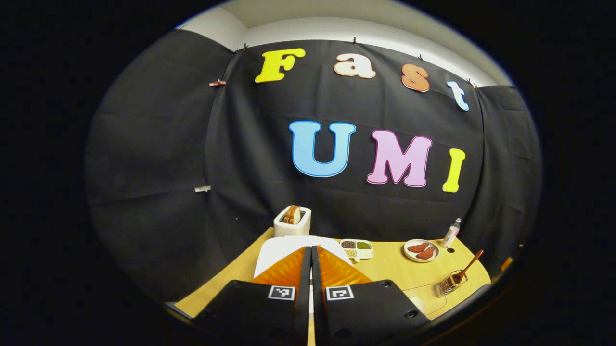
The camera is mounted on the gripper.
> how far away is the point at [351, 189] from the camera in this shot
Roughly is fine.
Approx. 0.74 meters
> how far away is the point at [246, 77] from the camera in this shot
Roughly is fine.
Approx. 0.73 meters
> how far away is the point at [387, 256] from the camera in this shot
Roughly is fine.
Approx. 0.54 meters
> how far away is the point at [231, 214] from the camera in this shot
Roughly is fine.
Approx. 0.84 meters
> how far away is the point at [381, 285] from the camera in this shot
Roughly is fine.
Approx. 0.06 meters
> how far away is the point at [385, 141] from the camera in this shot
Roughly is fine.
Approx. 0.68 meters
